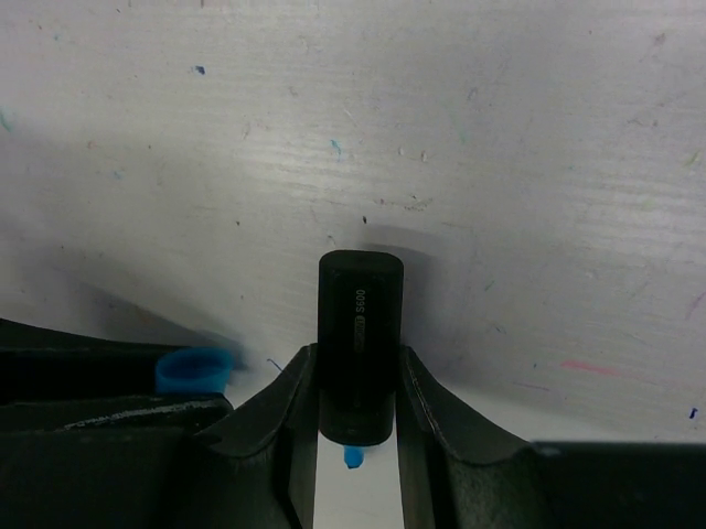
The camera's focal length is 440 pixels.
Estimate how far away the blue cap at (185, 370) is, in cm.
15.5
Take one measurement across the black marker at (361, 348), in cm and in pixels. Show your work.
True size ≈ 2.5 cm
Opposite edges: (318, 347), (399, 349)
Size in the image = √((399 − 318)² + (349 − 347)²) = 81 px
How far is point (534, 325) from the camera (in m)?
0.131
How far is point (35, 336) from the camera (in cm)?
14.9
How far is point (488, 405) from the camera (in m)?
0.149
